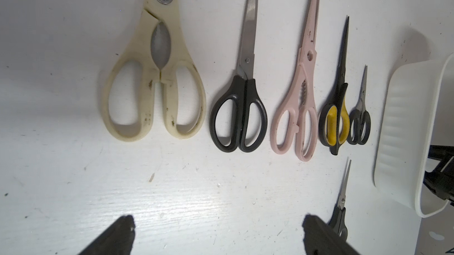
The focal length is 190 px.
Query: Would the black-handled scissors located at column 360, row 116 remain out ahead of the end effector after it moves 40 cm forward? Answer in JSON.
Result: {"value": false}
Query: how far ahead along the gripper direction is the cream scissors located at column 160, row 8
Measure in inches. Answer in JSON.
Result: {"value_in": 4}
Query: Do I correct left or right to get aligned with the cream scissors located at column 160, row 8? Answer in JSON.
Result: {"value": "left"}
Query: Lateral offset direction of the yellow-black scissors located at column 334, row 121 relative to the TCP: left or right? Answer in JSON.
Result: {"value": "right"}
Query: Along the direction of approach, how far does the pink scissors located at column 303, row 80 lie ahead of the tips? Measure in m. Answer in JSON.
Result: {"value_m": 0.16}
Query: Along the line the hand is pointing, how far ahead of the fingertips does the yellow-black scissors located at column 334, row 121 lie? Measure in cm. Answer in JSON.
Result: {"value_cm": 17}
